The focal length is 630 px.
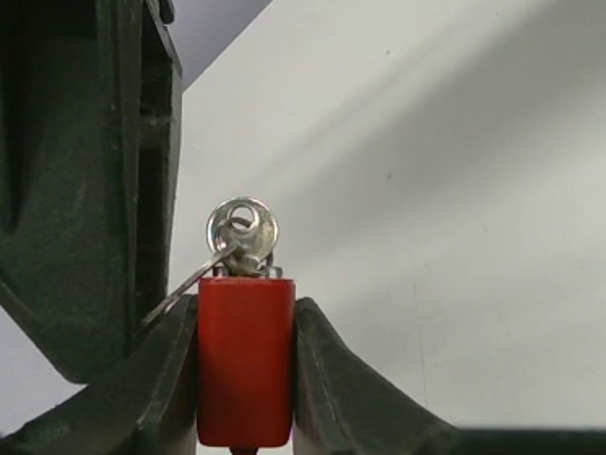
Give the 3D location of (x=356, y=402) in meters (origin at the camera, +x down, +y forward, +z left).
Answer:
(0.024, 0.086, -0.007)

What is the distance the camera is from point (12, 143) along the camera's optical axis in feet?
0.380

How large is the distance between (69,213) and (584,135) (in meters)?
0.244

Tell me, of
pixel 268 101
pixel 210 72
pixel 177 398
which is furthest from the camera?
pixel 210 72

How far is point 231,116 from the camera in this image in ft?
1.904

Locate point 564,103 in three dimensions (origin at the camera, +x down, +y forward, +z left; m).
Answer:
(-0.058, 0.302, -0.121)

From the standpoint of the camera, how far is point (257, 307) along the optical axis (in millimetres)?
113

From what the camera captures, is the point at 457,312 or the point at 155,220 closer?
the point at 155,220

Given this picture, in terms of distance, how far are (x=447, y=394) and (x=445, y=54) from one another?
0.643 feet

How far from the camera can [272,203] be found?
1.565 ft

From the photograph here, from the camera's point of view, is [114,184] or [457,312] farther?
[457,312]

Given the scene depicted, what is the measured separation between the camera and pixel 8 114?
115 mm

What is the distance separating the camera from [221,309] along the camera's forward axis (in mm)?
112

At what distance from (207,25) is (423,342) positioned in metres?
0.484

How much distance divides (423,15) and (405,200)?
127 mm

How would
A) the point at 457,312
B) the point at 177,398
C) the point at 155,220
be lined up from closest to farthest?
the point at 177,398, the point at 155,220, the point at 457,312

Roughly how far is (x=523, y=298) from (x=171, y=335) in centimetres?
21.1

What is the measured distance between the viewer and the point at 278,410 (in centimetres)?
11.4

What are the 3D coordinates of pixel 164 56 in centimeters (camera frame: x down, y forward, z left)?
(-4.4, 16.0, 3.5)

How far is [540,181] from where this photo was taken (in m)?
0.298

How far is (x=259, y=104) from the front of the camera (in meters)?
0.546

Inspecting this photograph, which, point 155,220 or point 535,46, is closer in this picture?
point 155,220

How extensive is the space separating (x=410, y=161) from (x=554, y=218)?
10.4 cm
